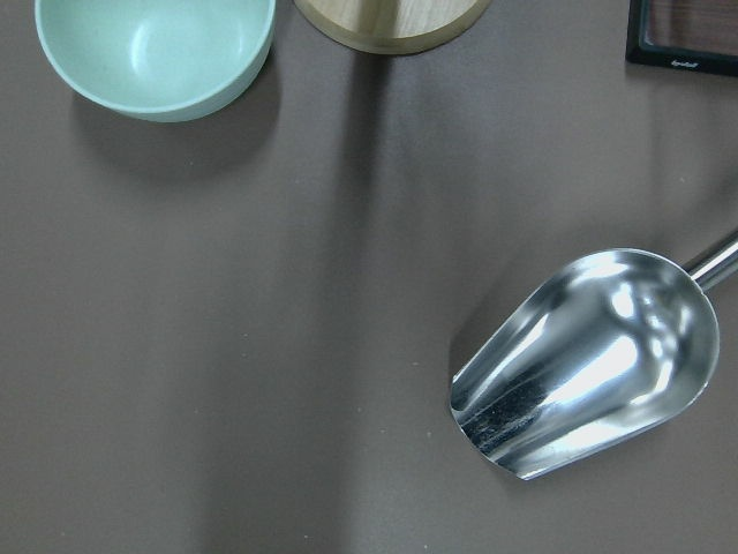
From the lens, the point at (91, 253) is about 336 mm away.
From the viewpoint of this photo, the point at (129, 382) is 327 mm away.
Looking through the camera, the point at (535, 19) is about 351 mm away.
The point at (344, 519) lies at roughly 315 mm from the camera.
